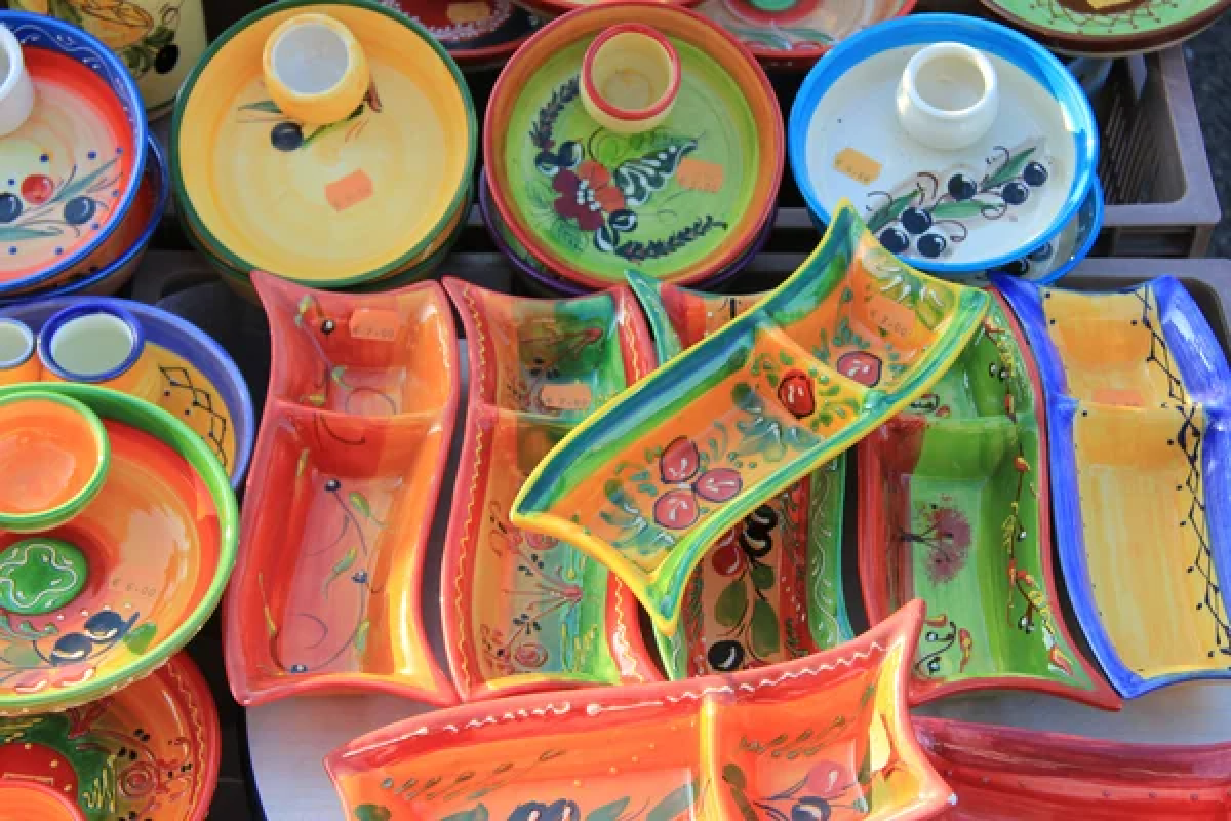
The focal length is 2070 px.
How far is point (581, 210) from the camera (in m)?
1.125
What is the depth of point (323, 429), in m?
1.031
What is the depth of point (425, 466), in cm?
103.0
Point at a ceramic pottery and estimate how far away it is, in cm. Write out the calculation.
Position in the image: (747, 413)
Edges: (567, 540), (940, 282)
Size in the image = sqrt((940 - 567)**2 + (540 - 282)**2) = 454 px
Physical size ~ 21.8 cm
Distance = focal length * physical size / size in the image = 2070 * 21.8 / 454 = 99.4 cm
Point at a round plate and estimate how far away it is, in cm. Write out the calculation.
Position in the image: (946, 183)
Edges: (790, 118), (1090, 175)
Size in the image = sqrt((1090 - 790)**2 + (175 - 118)**2) = 305 px
Physical size ~ 16.7 cm
Distance = focal length * physical size / size in the image = 2070 * 16.7 / 305 = 113.3 cm
